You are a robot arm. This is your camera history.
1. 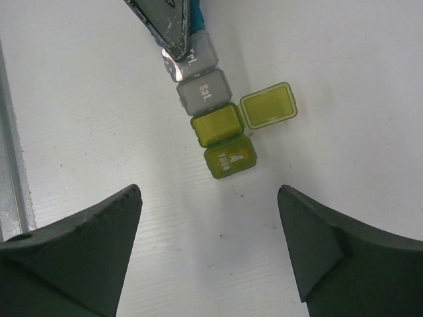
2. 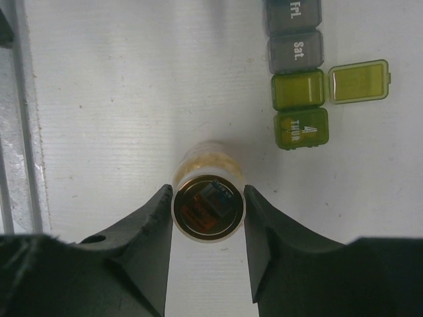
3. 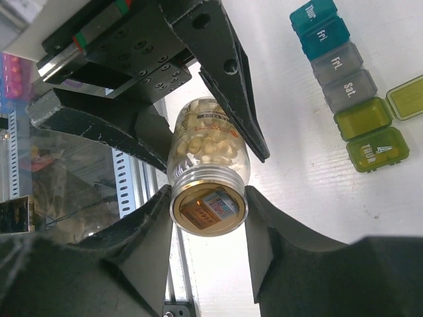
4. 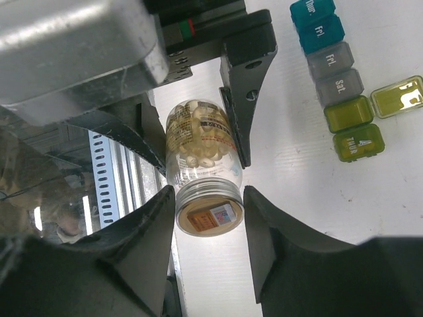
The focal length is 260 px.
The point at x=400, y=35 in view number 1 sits 246 mm from the camera.
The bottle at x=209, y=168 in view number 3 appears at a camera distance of 126 mm.
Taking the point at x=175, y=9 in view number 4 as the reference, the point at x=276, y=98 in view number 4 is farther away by 198 mm.
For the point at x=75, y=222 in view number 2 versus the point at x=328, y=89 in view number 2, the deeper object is the point at x=75, y=222 in view number 2.
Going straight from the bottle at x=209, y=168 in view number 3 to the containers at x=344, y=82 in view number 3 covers 175 mm.
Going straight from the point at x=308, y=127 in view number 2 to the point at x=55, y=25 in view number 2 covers 226 mm.
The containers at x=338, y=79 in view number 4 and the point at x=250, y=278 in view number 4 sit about 241 mm from each other.
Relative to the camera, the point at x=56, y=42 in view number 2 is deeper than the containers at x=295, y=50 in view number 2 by 29 mm.
